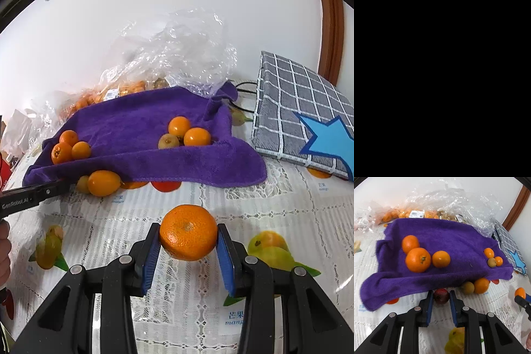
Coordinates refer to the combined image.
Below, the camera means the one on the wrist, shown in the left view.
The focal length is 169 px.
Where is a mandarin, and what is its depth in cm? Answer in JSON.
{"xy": [188, 232], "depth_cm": 10.1}
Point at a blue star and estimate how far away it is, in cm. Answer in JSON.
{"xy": [314, 123], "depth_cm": 20.3}
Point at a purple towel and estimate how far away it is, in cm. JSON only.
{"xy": [136, 130], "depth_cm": 26.1}
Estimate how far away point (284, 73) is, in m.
0.25
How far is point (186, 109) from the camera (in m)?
0.29
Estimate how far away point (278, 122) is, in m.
0.21
